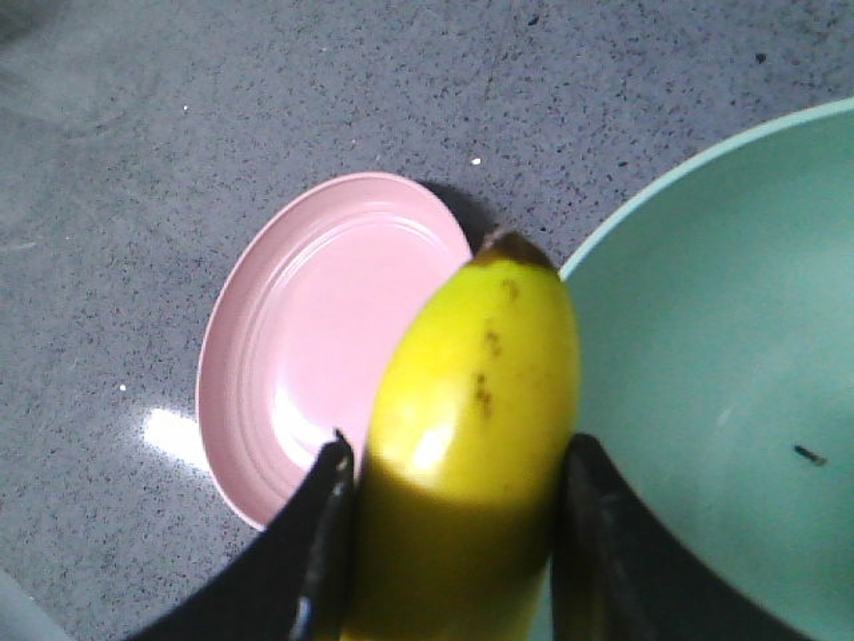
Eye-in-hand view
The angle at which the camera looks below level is 51 deg.
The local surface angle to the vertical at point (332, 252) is 79 deg.
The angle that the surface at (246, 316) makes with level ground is 44 deg.
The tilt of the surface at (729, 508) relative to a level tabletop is 18 deg.
